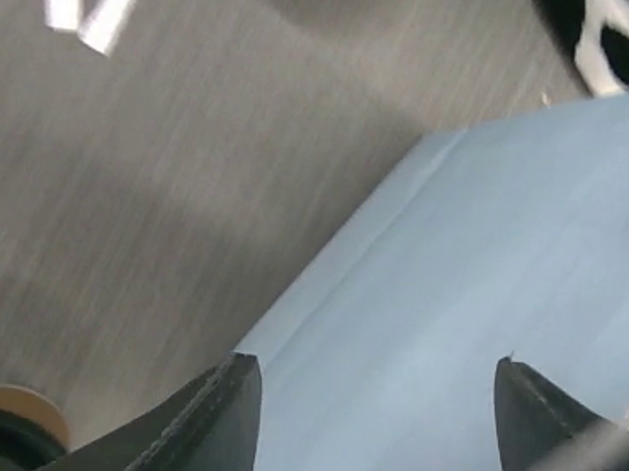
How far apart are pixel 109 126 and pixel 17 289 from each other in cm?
9.6

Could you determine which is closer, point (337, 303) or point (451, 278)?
point (451, 278)

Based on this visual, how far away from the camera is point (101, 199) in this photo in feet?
1.20

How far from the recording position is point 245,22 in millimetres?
379

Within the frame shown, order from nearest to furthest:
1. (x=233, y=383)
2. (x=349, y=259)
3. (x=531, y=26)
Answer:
(x=233, y=383)
(x=349, y=259)
(x=531, y=26)

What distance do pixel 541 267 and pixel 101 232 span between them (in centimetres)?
24.8

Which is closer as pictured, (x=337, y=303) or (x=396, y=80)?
(x=337, y=303)

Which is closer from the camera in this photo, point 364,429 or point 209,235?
point 364,429

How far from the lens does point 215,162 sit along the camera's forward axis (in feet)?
1.25

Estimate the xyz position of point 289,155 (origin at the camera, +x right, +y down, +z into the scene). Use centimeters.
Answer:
(-1.3, -4.5, 38.9)

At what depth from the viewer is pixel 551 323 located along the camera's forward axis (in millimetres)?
175

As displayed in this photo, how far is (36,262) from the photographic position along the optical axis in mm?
361

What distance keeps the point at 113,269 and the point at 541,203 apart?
0.773ft

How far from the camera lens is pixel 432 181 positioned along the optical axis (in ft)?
1.10

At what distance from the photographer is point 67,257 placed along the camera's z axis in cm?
36.4

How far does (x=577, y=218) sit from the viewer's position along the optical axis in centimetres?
20.4

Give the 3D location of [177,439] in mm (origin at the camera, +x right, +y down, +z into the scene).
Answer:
(-19, 29, 94)

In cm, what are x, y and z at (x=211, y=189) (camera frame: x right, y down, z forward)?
(-5.6, -2.5, 38.0)

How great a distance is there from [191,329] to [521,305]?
0.23m

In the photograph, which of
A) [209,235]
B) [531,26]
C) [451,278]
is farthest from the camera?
[531,26]

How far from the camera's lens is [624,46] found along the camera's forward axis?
1.328 feet

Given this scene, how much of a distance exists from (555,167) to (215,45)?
8.28 inches
